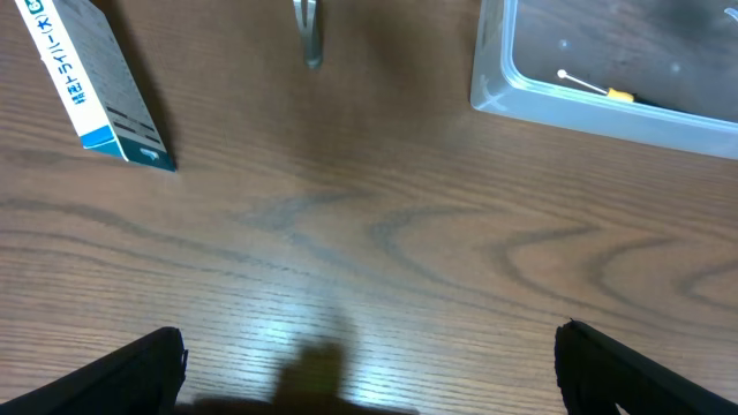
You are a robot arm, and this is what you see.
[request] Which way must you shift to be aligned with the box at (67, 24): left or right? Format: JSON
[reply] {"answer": "left"}
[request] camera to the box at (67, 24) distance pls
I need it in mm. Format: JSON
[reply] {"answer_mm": 247}
